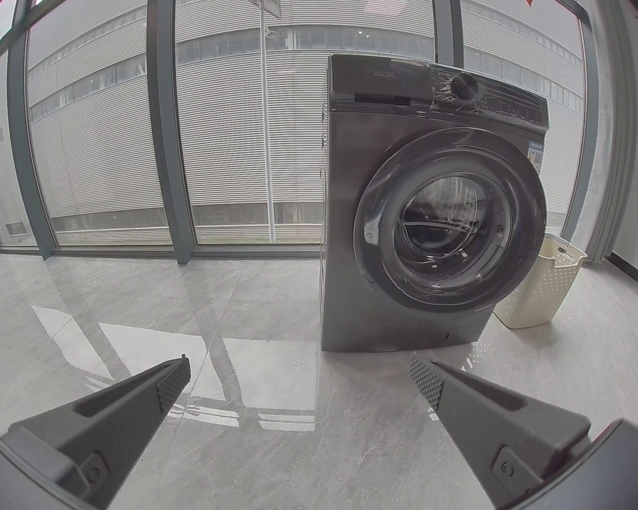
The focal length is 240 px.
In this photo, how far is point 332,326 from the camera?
2.316 feet

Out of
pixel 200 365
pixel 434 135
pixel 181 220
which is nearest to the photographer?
pixel 434 135

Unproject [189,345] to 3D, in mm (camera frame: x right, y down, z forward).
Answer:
(-466, 339, 755)

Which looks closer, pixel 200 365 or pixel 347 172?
pixel 347 172

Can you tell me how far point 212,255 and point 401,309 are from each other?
1.117 meters

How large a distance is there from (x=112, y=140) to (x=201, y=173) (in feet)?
2.187

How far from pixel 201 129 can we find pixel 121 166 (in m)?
0.613

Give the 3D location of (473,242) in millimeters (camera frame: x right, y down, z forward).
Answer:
(438, -30, 607)

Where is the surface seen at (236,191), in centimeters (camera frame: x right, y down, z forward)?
(-46.3, -35.9, 125.1)

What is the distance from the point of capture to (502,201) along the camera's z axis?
1.745 feet

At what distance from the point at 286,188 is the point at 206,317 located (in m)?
0.785

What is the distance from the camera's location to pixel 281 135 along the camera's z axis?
44.34 inches

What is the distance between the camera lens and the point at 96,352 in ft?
2.073

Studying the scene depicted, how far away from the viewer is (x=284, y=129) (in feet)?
3.643

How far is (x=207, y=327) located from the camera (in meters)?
0.845

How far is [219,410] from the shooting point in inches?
22.16

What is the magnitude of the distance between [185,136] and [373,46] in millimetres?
1118

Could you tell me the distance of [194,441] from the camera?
0.467 meters

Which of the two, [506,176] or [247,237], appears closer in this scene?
[506,176]

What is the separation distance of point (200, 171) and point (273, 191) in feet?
1.445

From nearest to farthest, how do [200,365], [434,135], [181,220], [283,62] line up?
[434,135]
[200,365]
[283,62]
[181,220]

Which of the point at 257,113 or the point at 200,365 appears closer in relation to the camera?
the point at 200,365

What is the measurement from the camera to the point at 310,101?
1051mm
